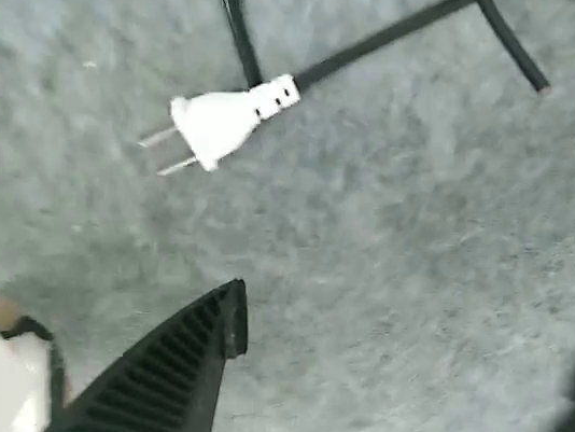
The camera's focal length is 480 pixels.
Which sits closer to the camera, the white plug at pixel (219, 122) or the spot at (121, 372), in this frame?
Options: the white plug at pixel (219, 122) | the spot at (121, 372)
the spot at (121, 372)
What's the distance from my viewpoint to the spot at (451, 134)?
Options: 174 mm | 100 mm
174 mm
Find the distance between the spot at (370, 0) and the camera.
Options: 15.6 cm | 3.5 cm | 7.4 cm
15.6 cm
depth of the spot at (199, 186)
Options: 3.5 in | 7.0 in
7.0 in
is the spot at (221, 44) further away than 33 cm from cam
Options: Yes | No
No
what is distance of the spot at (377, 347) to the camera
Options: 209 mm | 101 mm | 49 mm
209 mm
